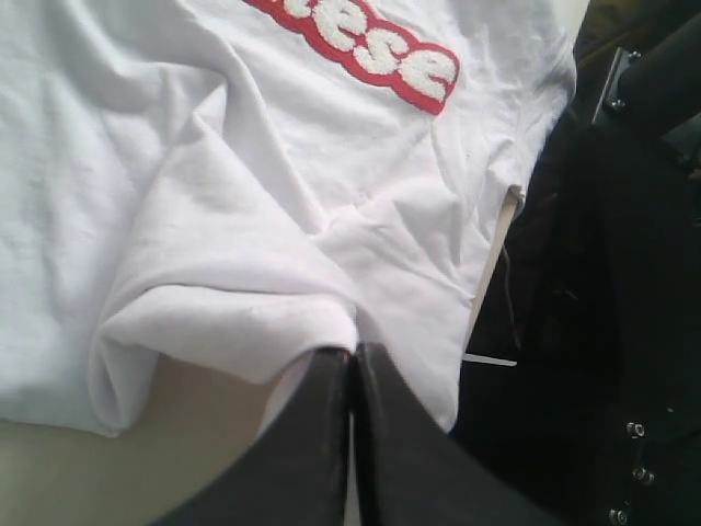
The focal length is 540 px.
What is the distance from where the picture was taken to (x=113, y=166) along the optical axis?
0.917ft

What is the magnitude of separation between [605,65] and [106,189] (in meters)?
0.38

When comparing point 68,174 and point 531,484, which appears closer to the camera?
point 68,174

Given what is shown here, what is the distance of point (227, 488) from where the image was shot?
0.217 ft

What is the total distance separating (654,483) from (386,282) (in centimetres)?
17.1

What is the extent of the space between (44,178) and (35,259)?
0.04m

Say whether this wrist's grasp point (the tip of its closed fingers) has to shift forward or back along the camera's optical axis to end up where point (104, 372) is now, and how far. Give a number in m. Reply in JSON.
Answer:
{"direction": "forward", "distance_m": 0.109}

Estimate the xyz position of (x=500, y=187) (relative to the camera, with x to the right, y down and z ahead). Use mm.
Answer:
(102, -34, 364)

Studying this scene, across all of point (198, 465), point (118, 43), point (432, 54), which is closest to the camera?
point (198, 465)

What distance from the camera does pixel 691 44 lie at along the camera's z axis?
0.37 metres

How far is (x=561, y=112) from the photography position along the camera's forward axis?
43.6 cm

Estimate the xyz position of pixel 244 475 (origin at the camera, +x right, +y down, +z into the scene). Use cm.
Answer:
(-1.3, 3.0, 6.9)

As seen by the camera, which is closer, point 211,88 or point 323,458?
point 323,458

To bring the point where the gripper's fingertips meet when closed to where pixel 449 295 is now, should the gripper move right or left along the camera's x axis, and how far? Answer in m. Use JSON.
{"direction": "right", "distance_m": 0.060}

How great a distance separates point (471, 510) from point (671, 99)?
16.48 inches

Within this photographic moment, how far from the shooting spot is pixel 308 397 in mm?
91

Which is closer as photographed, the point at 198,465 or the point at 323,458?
the point at 323,458

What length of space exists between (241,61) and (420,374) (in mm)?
212

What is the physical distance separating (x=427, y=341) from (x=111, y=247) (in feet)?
0.58

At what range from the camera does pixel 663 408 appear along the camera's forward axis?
0.45 m

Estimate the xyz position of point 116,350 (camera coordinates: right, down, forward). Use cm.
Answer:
(-9.3, 4.5, 21.9)

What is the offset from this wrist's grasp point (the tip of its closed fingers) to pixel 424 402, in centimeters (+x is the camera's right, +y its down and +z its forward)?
(4.0, 5.8, 17.8)

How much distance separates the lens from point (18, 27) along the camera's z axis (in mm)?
288

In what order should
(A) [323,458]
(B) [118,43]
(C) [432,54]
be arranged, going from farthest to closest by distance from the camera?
(C) [432,54] > (B) [118,43] > (A) [323,458]

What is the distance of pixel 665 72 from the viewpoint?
39.1cm

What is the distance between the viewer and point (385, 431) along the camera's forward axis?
0.264 ft

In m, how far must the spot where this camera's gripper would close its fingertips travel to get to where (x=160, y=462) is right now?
0.16
